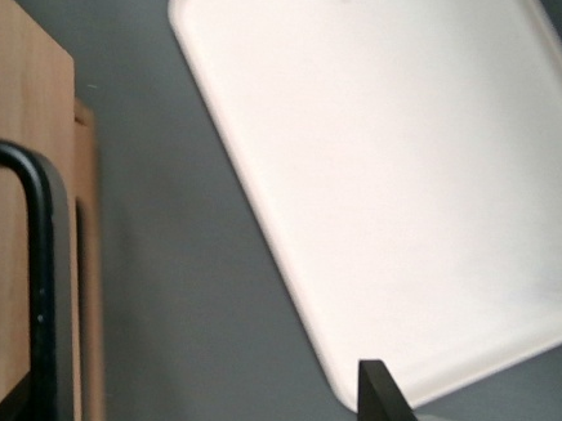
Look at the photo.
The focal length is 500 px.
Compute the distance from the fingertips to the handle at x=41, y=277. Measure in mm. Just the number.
60
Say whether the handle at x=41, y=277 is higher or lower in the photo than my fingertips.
higher
